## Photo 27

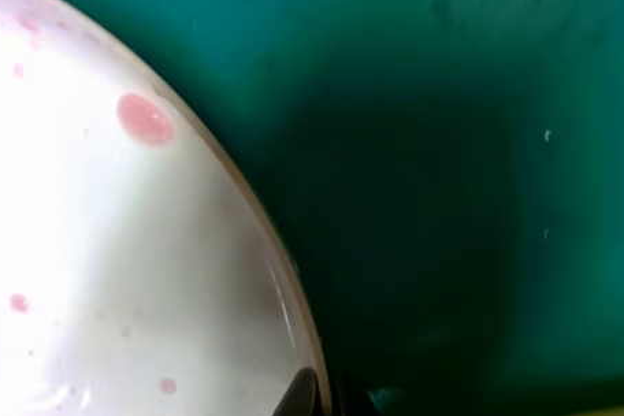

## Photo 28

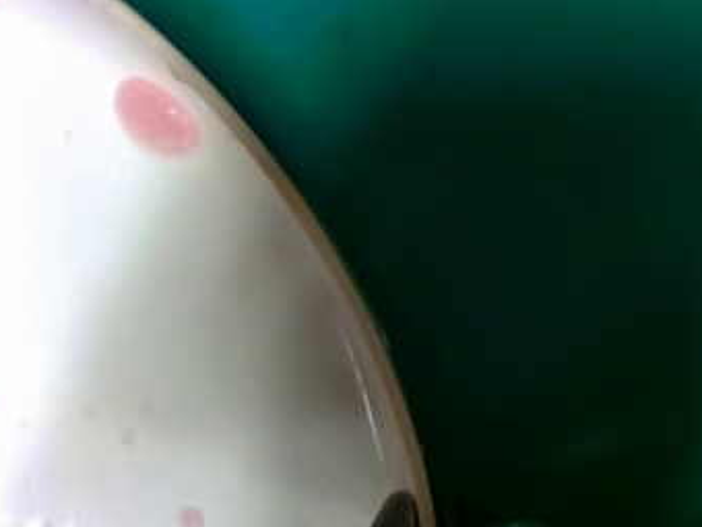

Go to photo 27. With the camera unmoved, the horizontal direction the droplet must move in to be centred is right.
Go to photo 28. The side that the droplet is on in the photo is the left.
